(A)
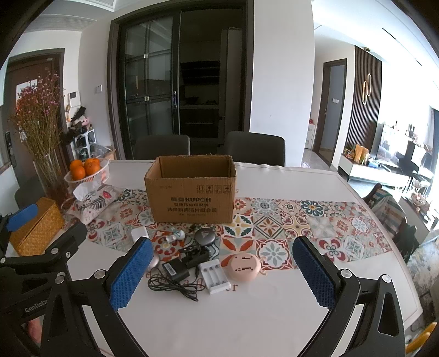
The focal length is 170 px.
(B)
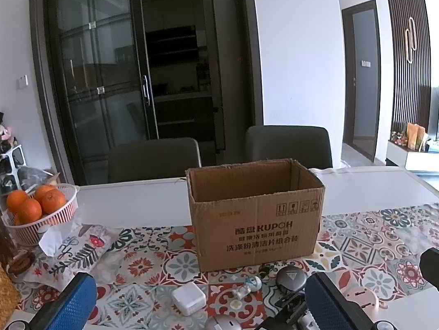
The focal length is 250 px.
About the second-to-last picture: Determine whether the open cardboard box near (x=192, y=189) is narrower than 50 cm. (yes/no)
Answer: yes
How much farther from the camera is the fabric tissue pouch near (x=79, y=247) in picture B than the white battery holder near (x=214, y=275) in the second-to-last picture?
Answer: 13.6 cm
